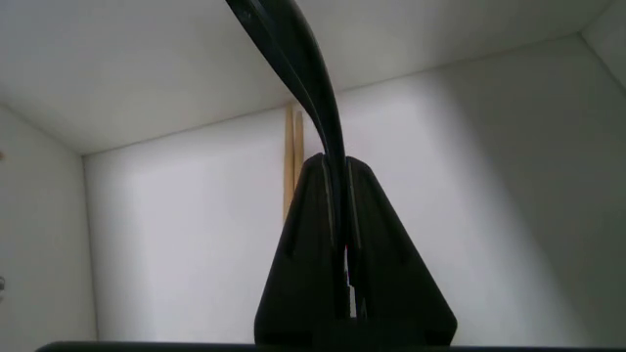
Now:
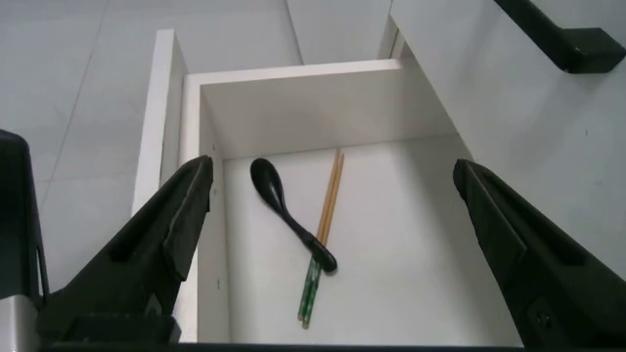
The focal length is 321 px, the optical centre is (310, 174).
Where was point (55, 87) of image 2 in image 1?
out of view
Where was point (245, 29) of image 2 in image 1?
out of view
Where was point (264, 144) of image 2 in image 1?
[150, 110]
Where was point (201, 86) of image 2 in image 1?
out of view
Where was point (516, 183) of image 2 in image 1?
out of view
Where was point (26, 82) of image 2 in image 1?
out of view
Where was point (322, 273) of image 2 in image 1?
out of view
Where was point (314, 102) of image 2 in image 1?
out of view
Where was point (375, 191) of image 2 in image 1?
[392, 177]
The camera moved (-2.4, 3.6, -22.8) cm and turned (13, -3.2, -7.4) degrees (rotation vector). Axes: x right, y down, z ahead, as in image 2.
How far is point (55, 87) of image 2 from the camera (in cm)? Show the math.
In image 1: out of view, so can't triangulate
Estimated depth ~ 108.9 cm
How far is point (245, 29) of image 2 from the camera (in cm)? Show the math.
In image 1: out of view, so can't triangulate
Estimated depth ~ 126.9 cm
